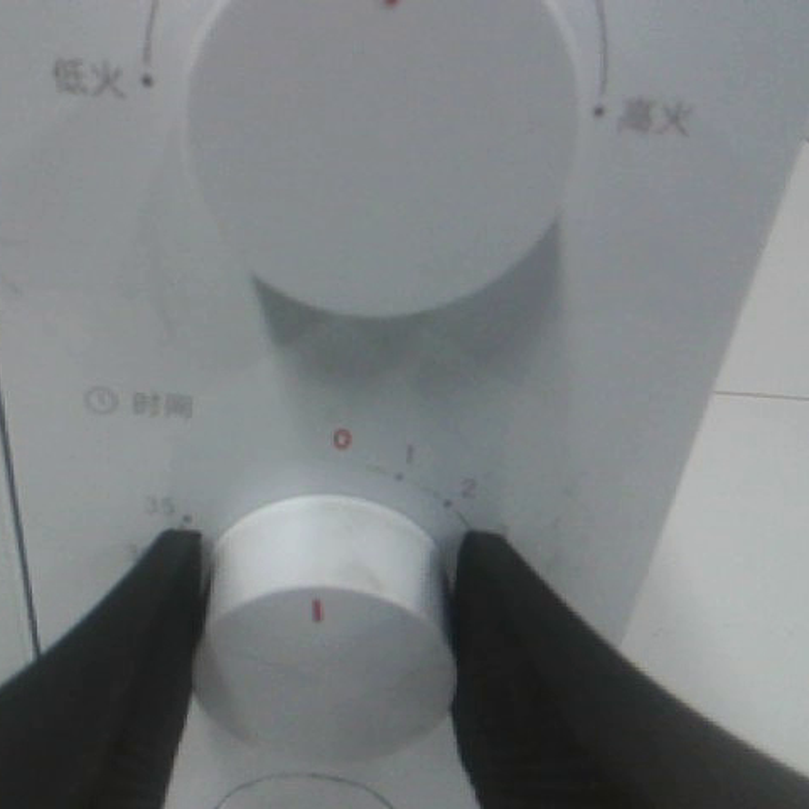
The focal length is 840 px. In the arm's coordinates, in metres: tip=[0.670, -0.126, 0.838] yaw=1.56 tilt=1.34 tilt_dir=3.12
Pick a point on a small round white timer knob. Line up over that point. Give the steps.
Small round white timer knob: pixel (317, 632)
Where the gripper would land: (361, 657)
Error right in the picture ~ -0.007 m
Error up in the picture ~ -0.003 m
Picture right, in the arm's axes = (cos(yaw), sin(yaw)) = (cos(1.56), sin(1.56)) = (0.011, 1.000)
Picture up, in the arm's axes = (-sin(yaw), cos(yaw)) = (-1.000, 0.011)
Move = error right * picture right + error up * picture up = -0.007 * (0.011, 1.000) + (-0.003) * (-1.000, 0.011) = (0.003, -0.007) m
Goal = tip + move = (0.670, -0.126) + (0.003, -0.007) = (0.673, -0.133) m
Length of the move = sqrt(0.003**2 + (-0.007)**2) = 0.008 m
Lined up to begin with (within 0.02 m)? 0.008 < 0.02, so yes
